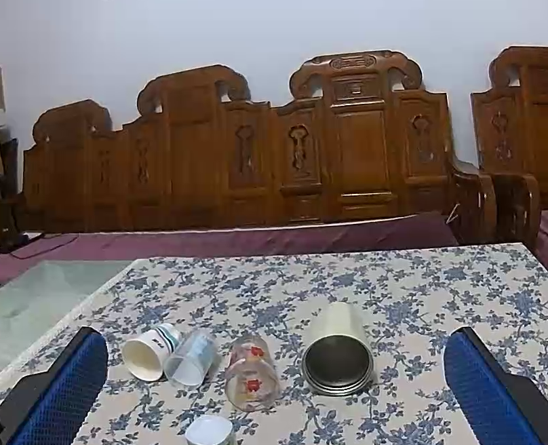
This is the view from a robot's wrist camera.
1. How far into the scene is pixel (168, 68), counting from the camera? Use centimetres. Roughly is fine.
approximately 175 centimetres
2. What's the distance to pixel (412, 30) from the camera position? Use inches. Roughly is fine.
approximately 58 inches
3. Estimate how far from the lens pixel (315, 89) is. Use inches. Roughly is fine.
approximately 63 inches
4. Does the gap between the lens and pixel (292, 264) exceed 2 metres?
no
